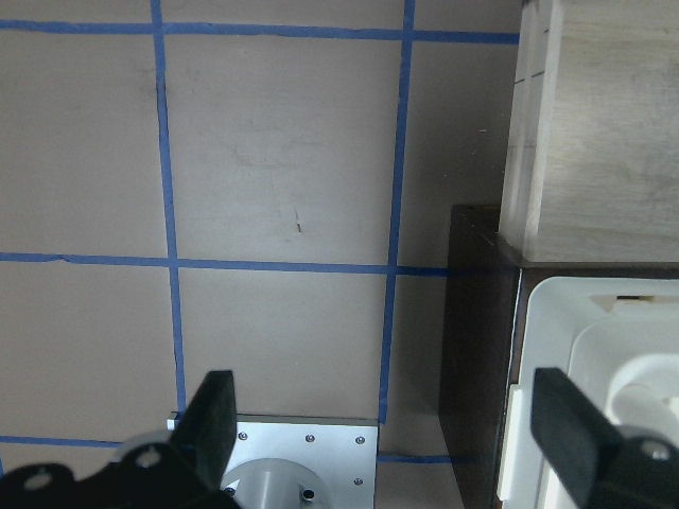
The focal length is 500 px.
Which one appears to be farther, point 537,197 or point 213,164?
point 213,164

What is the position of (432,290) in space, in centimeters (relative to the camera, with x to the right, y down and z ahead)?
(9.2, 4.1, 54.4)

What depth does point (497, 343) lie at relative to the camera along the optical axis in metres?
0.357

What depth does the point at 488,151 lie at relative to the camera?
503mm

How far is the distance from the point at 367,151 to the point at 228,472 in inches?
16.16

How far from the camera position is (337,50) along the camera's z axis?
47.8cm

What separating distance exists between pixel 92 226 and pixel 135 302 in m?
0.094

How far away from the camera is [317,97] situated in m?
0.490

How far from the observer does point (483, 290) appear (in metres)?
0.395

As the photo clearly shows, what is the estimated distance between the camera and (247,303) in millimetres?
551

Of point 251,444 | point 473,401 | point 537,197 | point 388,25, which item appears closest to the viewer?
point 537,197

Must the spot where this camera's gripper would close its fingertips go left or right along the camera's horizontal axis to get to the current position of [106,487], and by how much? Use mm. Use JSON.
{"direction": "left", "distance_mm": 58}

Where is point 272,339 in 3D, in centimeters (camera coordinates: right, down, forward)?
(-8.6, 9.9, 56.3)

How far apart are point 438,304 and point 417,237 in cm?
8.2

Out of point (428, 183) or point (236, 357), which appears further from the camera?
point (236, 357)

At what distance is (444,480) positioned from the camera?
2.011 ft

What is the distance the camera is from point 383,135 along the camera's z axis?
0.499m

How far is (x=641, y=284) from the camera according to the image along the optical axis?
0.992 ft

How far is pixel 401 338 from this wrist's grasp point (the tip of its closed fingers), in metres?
0.409

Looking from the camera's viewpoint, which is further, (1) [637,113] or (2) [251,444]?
(2) [251,444]

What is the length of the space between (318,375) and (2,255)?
37.2cm

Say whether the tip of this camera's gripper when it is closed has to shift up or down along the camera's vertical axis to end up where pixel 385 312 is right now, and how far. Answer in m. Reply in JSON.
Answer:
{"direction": "down", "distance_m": 0.028}

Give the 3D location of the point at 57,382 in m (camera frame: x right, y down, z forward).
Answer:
(-0.341, 0.152, 0.582)

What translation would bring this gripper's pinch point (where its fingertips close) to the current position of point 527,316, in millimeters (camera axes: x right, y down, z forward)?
(104, 2, 160)

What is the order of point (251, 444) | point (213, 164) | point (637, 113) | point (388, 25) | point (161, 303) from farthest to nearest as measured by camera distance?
point (251, 444) → point (161, 303) → point (213, 164) → point (388, 25) → point (637, 113)

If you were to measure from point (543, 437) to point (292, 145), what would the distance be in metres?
0.416

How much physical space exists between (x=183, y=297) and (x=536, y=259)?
377 mm
